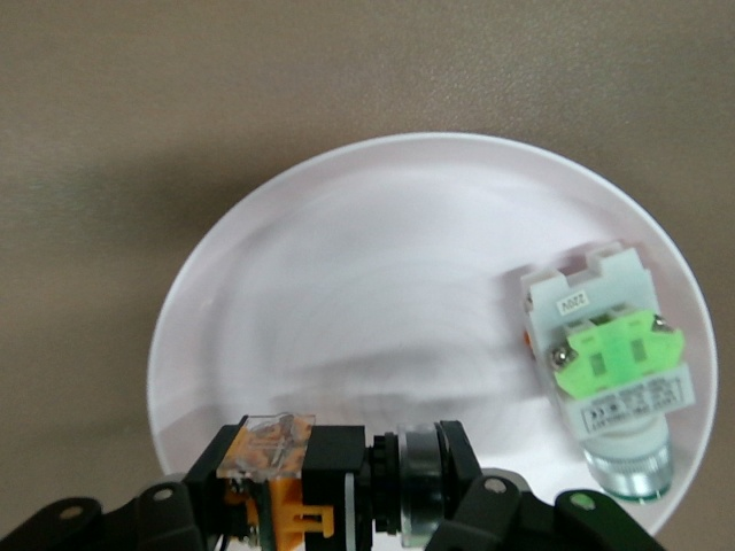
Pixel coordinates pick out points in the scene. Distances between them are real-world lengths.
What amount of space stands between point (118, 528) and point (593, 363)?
13.0cm

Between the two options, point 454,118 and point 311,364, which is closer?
point 454,118

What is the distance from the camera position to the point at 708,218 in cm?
14.4

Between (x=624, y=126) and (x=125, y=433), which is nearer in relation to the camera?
(x=624, y=126)

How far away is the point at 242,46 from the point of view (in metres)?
0.133

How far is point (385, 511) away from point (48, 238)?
0.141m

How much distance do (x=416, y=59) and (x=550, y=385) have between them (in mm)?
108

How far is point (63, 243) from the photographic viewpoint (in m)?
0.151

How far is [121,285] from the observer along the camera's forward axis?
15.5 centimetres

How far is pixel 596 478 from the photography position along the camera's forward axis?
0.147 metres

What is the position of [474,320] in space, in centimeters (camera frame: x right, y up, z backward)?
(3.6, -1.5, -15.3)

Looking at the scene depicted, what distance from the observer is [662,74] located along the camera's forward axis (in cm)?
13.3

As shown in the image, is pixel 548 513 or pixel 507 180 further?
pixel 507 180

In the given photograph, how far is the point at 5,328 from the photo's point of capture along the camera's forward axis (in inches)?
6.30

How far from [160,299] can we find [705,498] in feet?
0.731

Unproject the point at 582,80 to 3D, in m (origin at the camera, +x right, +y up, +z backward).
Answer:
(0.065, 0.060, -0.134)

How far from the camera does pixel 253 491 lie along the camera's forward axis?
11.7cm

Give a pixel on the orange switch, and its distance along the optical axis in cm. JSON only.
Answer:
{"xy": [295, 484], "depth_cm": 11.7}

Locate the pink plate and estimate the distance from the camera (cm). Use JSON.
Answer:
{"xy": [380, 287], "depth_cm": 15.0}
